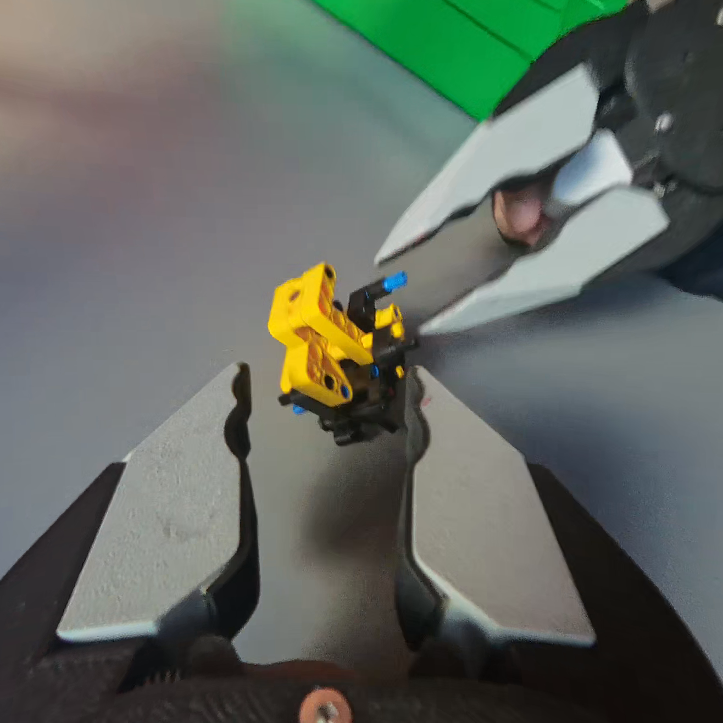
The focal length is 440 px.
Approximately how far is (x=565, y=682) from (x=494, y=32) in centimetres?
37.9

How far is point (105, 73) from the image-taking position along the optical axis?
0.851 ft

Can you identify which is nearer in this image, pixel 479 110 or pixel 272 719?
pixel 272 719

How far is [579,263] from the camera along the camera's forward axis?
0.187 m

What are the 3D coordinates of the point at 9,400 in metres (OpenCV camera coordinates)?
(-0.126, 0.015, 0.147)

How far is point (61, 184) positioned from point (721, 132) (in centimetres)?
27.5

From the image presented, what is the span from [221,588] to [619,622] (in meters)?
0.059

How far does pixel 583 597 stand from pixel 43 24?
14.59 inches

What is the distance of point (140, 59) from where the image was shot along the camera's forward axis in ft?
0.907

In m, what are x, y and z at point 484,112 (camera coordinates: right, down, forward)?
(0.088, -0.182, 0.365)

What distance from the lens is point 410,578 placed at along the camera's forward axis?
0.225 feet

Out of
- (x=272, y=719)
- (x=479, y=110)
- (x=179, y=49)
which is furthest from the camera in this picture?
(x=479, y=110)

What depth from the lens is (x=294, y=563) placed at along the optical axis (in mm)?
150

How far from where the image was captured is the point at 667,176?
19.6cm

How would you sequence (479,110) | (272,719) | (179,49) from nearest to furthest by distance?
(272,719) → (179,49) → (479,110)

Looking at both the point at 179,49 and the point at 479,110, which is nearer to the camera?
the point at 179,49

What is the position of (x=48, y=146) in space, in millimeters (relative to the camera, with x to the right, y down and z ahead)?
(-153, -101, 216)

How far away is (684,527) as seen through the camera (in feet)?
0.726

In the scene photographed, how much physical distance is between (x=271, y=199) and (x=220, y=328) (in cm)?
9.2

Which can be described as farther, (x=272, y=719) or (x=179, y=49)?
(x=179, y=49)

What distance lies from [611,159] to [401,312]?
0.350ft

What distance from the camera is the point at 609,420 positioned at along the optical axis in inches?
9.62

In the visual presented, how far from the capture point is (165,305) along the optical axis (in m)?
0.190
